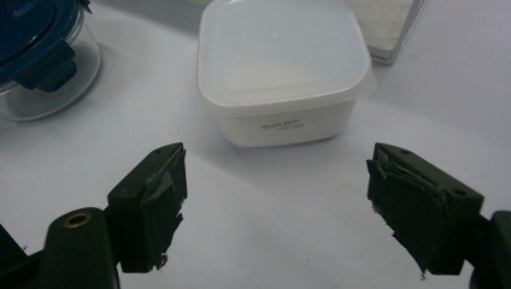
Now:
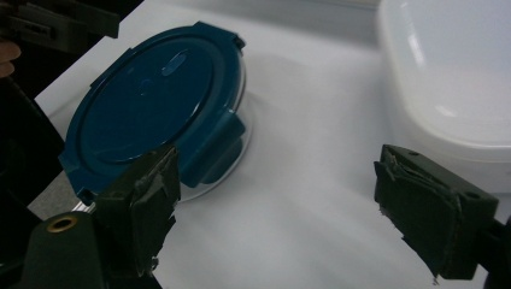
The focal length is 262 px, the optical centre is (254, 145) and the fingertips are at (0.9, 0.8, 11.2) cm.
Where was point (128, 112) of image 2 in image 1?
out of view
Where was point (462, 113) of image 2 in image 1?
[241, 87]
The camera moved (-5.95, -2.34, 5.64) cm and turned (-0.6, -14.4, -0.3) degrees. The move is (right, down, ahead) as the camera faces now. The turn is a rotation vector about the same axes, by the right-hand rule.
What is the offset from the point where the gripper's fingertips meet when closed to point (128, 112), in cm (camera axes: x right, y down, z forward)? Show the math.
Same point in image 1: out of view, so can't triangulate
Depth by eye ≈ 18.6 cm
Right of the camera = (x − centre x) × depth / focal length = (128 − 254) × 18.6 / 262 = -8.9 cm
Down from the camera = (y − centre y) × depth / focal length = (112 − 145) × 18.6 / 262 = -2.3 cm
Offset = (right, down, depth) − fingertips = (-8.9, -2.3, 18.6) − (0.9, 0.8, 11.2) = (-9.8, -3.1, 7.4) cm
Between the fingers? no
